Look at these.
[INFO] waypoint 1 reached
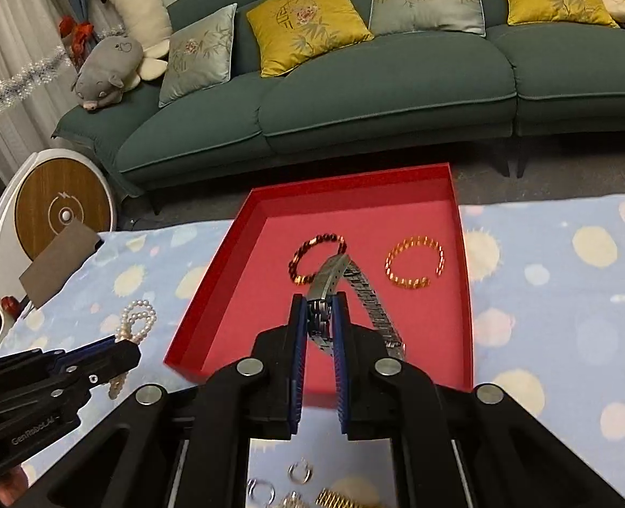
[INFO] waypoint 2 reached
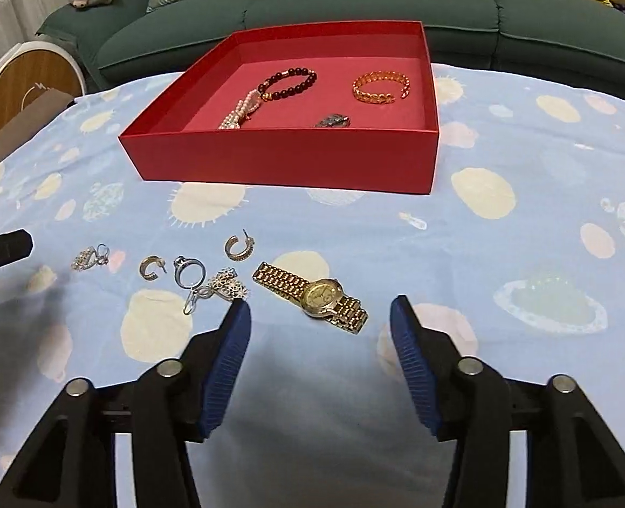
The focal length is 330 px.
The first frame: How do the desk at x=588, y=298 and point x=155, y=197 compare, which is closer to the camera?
the desk at x=588, y=298
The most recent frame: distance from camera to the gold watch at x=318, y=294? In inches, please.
roughly 6.7 inches
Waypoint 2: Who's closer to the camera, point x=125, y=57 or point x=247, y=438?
point x=247, y=438
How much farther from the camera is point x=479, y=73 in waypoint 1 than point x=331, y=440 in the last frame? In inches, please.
20.0 inches
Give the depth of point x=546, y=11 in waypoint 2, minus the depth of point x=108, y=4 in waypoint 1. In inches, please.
-29.8 inches
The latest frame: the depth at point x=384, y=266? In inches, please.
roughly 7.0 inches
